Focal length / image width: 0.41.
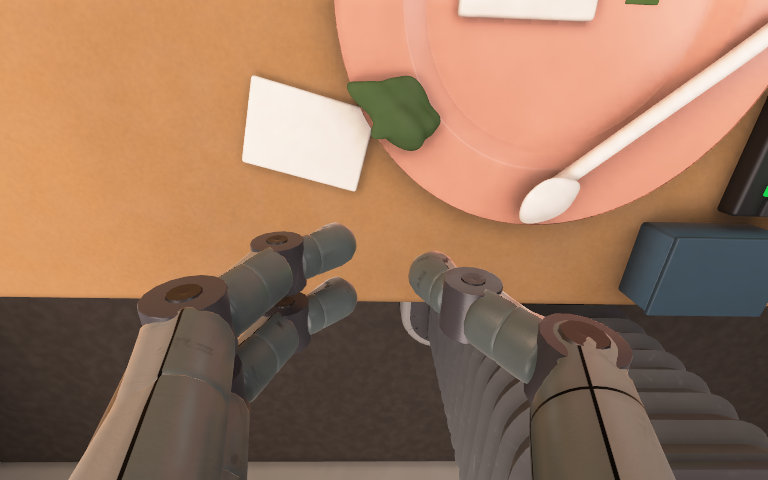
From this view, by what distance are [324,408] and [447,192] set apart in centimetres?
147.2

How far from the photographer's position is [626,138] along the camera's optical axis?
329 mm

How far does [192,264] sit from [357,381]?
1213 mm

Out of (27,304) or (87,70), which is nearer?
(87,70)

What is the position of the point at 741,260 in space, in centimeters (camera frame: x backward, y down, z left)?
(-36.8, 2.3, -39.9)

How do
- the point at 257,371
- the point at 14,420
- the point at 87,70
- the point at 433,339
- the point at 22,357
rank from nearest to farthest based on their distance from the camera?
the point at 257,371 < the point at 87,70 < the point at 433,339 < the point at 22,357 < the point at 14,420

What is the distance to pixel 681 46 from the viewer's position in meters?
0.328

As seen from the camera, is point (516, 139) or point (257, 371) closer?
point (257, 371)

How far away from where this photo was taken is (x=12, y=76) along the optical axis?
33.1 cm

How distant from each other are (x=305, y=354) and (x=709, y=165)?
136.6 centimetres

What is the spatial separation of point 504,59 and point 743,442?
1.593 feet

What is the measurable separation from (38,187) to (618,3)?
25.19 inches

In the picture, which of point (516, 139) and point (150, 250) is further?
point (150, 250)

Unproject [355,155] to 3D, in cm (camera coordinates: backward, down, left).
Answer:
(-36.2, -9.3, 3.1)

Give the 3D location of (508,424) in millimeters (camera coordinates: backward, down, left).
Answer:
(-428, 240, -162)

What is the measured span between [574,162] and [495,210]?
9.3 centimetres

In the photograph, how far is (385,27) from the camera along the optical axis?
12.00 inches

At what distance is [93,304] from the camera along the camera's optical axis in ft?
4.194

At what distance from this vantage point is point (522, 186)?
368 mm

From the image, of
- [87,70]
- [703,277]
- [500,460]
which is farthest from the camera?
[500,460]

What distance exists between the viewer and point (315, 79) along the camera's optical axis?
1.107 ft

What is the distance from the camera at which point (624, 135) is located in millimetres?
330

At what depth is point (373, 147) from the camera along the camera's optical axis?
0.366 meters
